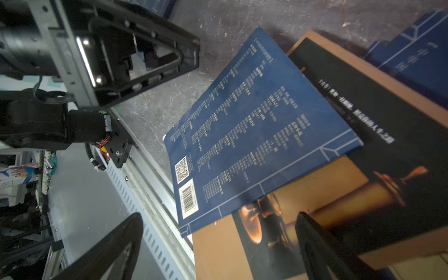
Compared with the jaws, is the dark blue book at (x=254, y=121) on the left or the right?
right

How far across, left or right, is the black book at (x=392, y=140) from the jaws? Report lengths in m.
right: 0.094 m

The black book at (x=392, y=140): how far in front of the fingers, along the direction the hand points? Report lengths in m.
0.014 m

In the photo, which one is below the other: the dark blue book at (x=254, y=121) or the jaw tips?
the jaw tips

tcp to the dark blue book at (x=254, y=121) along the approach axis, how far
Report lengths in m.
0.066 m

